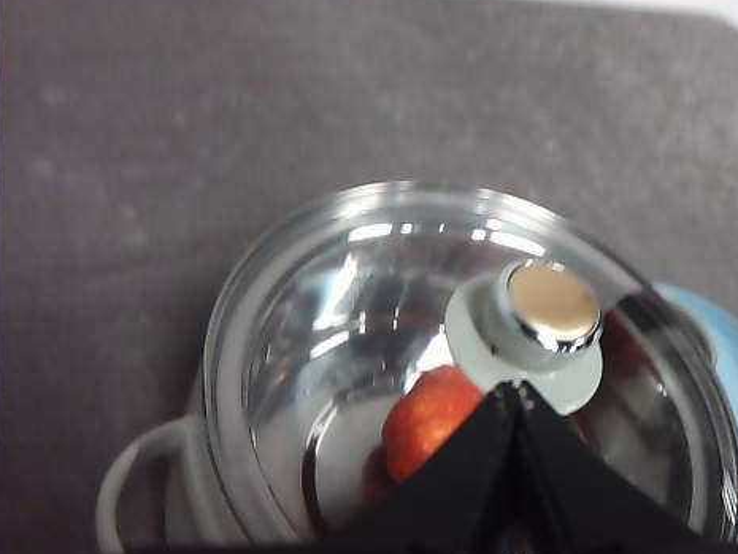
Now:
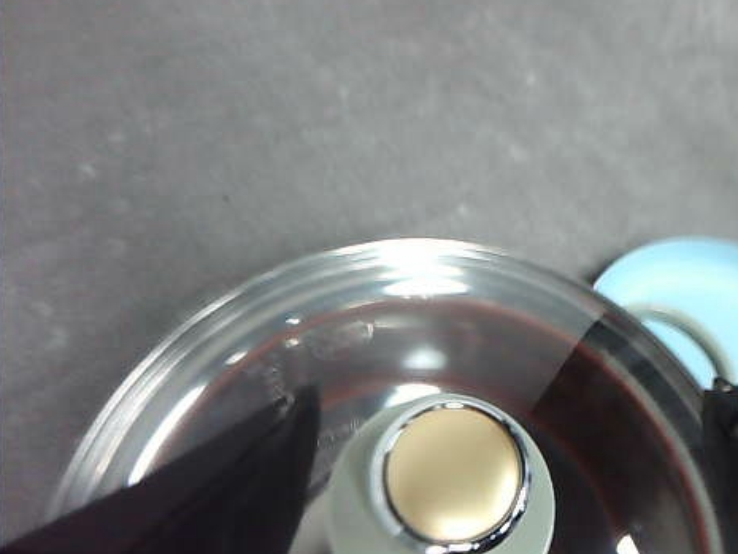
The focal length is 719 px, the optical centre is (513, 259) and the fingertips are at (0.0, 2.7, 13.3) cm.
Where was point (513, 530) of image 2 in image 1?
[582, 355]
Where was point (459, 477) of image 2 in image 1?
[554, 305]
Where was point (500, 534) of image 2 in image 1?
[582, 344]
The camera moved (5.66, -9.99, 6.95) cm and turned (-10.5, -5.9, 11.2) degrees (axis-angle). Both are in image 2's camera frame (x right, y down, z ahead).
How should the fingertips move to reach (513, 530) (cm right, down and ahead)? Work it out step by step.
In image 1: (582, 355)
Lens distortion: small
With the camera's turn undone = (582, 355) rotated by (10.5, 5.9, -11.2) degrees = (662, 201)
Parallax in y = 201 - 530 = -329 px
Pixels from centre = 201 - 259 = -58 px
Depth = (focal length × move down - pixels from centre × move ahead) / parallax = (719 × (-9.99) - (-58) × 6.95) / (-329) = (-7182.81 - (-403.1)) / (-329) = -6779.71 / (-329) = 20.6 cm
Right of the camera = (x - centre x) × depth / focal length = (513 - 513) × 20.6 / 719 = 0.0 cm
Down from the camera = (y - centre y) × depth / focal length = (530 - 259) × 20.6 / 719 = 7.8 cm
Offset = (right, down, depth) - fingertips = (0.0, 7.8, 20.6) - (0.0, 2.7, 13.3) = (0.0, 5.1, 7.3) cm
If I closed now, would that point be between the fingertips? no
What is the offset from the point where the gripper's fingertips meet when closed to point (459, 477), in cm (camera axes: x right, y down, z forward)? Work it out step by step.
In image 1: (554, 305)
Lens distortion: small
With the camera's turn undone = (554, 305) rotated by (10.5, 5.9, -11.2) degrees = (625, 157)
Parallax in y = 157 - 477 = -320 px
Pixels from centre = 157 - 259 = -102 px
Depth = (focal length × move down - pixels from centre × move ahead) / parallax = (719 × (-9.99) - (-102) × 6.95) / (-320) = (-7182.81 - (-708.9)) / (-320) = -6473.91 / (-320) = 20.2 cm
Right of the camera = (x - centre x) × depth / focal length = (459 - 513) × 20.2 / 719 = -1.5 cm
Down from the camera = (y - centre y) × depth / focal length = (477 - 259) × 20.2 / 719 = 6.1 cm
Offset = (right, down, depth) - fingertips = (-1.5, 6.1, 20.2) - (0.0, 2.7, 13.3) = (-1.5, 3.4, 6.9) cm
If I closed now, would that point be between the fingertips? no
